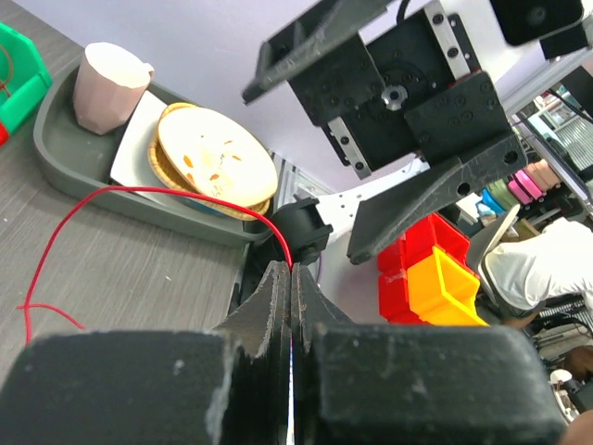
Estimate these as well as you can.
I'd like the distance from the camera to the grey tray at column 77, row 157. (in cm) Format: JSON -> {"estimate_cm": 50.4}
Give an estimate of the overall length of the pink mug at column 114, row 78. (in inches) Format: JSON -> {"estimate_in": 4.9}
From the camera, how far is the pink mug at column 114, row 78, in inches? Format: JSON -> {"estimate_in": 18.6}
